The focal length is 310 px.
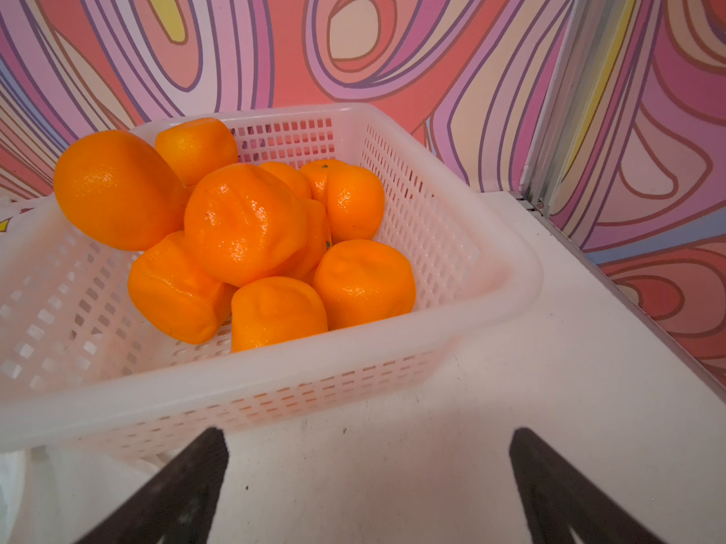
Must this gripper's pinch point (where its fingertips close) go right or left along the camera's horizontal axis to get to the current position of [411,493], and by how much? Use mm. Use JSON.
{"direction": "right", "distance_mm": 25}

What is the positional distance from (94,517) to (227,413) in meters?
0.08

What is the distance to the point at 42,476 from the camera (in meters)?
0.17

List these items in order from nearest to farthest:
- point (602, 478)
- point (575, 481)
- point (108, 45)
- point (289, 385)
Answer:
1. point (575, 481)
2. point (289, 385)
3. point (602, 478)
4. point (108, 45)

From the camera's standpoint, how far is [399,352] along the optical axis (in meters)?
0.12

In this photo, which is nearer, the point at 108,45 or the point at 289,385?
the point at 289,385

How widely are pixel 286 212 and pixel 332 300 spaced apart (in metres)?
0.07

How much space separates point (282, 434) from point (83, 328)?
132 millimetres

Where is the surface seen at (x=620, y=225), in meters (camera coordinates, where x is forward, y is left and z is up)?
(0.344, -0.294, 0.049)

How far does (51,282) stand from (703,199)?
0.47 metres

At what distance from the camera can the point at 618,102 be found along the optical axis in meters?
0.32

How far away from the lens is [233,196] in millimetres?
189

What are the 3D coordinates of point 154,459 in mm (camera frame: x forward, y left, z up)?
(174, 118, -99)

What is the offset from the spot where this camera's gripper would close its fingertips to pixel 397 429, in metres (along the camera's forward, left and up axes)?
(0.095, -0.020, -0.041)

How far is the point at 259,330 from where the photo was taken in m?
0.17

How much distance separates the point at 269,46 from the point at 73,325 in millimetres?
328

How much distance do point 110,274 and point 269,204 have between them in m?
0.13

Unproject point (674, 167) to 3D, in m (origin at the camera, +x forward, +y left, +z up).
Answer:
(0.272, -0.282, 0.088)

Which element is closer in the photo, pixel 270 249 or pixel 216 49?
pixel 270 249

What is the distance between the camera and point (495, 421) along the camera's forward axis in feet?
0.63

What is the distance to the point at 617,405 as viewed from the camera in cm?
20.0

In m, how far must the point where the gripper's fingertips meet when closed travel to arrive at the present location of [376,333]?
0.04

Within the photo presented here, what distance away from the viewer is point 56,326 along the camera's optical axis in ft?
0.55

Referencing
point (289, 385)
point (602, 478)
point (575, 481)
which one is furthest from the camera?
point (602, 478)

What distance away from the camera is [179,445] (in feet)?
0.57

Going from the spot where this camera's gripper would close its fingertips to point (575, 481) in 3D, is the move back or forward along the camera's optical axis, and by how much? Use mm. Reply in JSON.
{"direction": "back", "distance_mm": 24}
